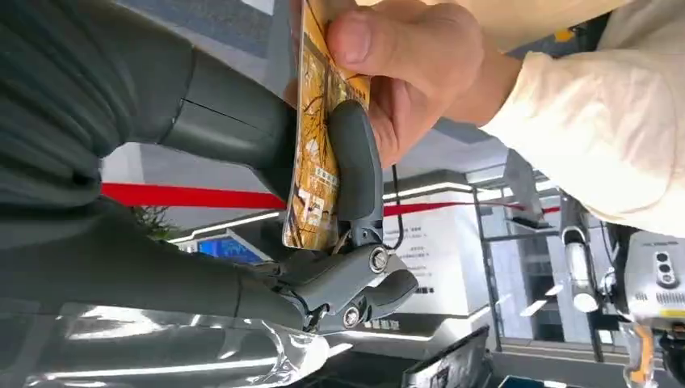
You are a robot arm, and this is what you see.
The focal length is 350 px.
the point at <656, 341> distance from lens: 1.414 meters
